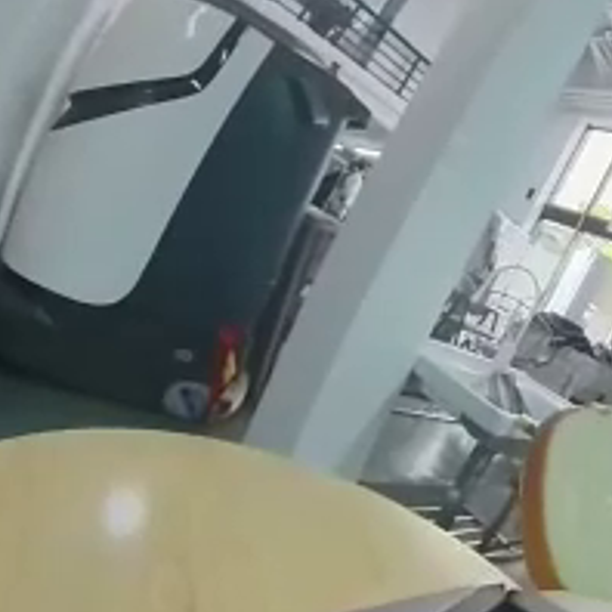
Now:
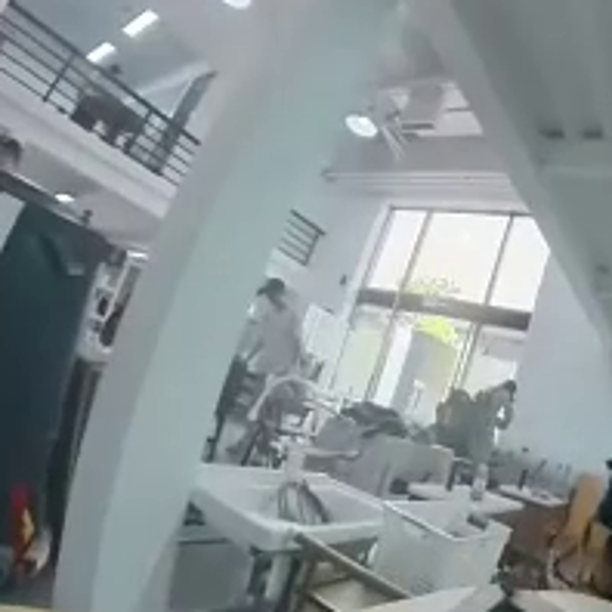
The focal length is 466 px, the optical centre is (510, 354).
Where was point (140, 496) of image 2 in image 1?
[365, 355]
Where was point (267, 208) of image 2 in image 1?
[542, 79]
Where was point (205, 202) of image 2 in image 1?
[482, 60]
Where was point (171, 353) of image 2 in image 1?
[427, 213]
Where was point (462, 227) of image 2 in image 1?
out of view
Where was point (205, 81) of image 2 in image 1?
out of view
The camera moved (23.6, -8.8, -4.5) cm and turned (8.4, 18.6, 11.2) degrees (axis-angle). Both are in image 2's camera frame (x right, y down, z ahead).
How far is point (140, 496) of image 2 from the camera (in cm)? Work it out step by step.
Match in image 1: (365, 355)
Lens distortion: too large to triangulate
Depth ≈ 84.3 cm
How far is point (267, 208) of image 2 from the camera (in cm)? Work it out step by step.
Match in image 1: (542, 79)
Lens distortion: too large to triangulate
Depth ≈ 103.0 cm
